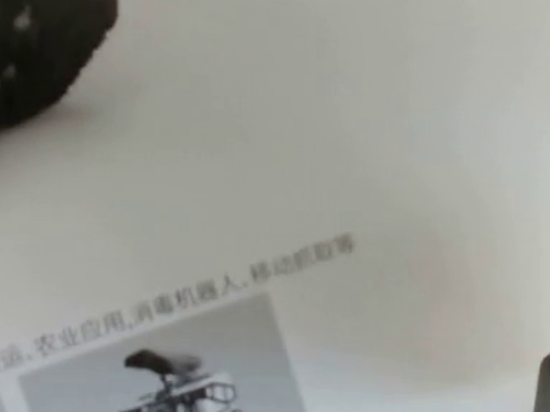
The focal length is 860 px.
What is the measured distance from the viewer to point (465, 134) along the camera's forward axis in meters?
0.144

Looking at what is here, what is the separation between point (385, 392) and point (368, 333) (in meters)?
0.010

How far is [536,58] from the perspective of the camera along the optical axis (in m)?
0.149

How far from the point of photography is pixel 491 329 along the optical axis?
145 mm

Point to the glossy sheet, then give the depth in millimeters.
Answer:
[243,161], 133 millimeters

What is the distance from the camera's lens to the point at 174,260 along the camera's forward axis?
13.1 cm

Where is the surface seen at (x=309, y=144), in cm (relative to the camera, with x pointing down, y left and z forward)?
(-1.0, -0.5, 13.6)

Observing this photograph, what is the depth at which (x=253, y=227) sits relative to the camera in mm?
134

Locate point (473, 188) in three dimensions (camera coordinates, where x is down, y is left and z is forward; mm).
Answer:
(-3, -33, 144)

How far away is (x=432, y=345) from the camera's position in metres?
0.142

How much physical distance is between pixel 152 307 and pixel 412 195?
0.148 ft

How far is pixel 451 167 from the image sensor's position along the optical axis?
143 mm

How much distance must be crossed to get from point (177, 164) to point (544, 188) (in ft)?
0.209

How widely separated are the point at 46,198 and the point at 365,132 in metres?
0.051

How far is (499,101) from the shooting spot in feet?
0.481
